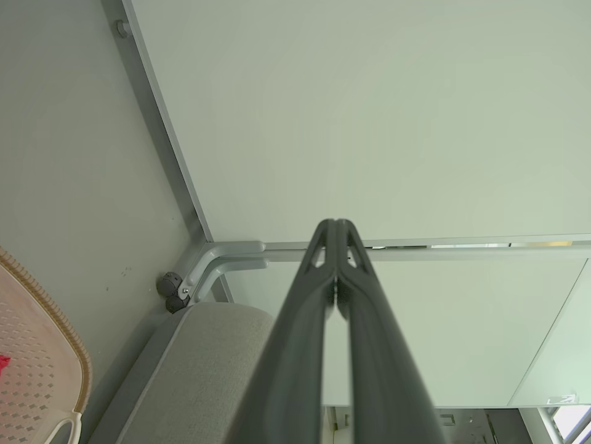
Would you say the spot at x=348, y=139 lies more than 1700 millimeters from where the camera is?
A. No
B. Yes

A

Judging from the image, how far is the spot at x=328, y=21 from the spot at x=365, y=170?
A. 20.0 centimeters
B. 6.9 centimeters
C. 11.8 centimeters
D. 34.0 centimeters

D

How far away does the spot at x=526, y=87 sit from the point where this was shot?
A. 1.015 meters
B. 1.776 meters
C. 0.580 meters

C

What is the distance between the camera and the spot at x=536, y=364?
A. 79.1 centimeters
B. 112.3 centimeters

B

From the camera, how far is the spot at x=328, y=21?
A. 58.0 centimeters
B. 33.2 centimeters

A

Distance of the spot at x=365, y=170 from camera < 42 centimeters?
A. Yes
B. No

B

